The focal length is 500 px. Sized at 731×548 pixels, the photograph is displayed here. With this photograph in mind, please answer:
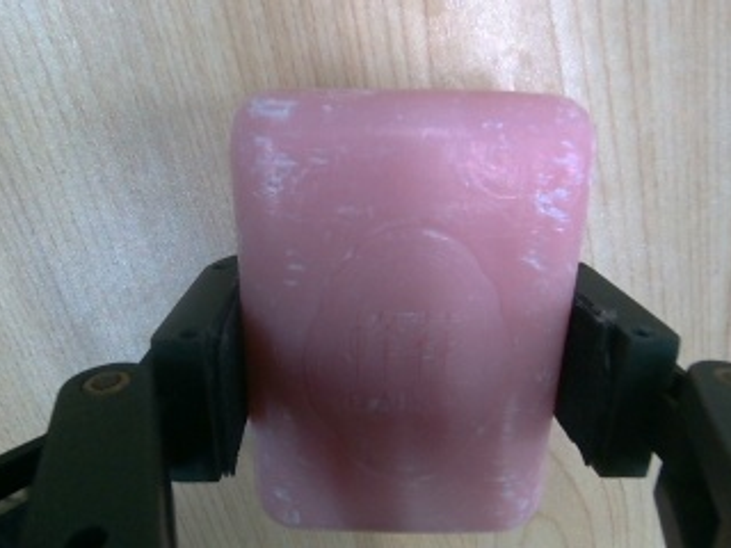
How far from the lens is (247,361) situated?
85 millimetres

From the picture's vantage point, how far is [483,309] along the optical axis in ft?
0.252

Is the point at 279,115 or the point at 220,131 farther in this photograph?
the point at 220,131

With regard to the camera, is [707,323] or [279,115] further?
[707,323]

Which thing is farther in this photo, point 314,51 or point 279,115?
point 314,51

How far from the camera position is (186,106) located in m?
0.093

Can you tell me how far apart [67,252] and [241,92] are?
0.049 meters

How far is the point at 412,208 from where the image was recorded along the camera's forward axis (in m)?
0.072

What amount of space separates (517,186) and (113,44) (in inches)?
2.99

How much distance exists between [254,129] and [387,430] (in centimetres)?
5.3

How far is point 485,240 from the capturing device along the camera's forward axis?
0.241ft

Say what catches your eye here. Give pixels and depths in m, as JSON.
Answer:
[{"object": "pink soap bar", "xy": [407, 309], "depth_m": 0.077}]

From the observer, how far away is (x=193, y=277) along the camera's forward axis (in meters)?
0.104

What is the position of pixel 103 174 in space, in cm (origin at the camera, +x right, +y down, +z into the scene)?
(-5.1, -2.0, 9.7)

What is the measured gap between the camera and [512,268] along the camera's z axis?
0.247 feet

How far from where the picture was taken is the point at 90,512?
0.050m

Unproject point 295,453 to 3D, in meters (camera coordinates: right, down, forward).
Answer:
(-0.012, 0.031, 0.086)

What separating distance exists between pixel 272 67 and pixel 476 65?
1.48 inches
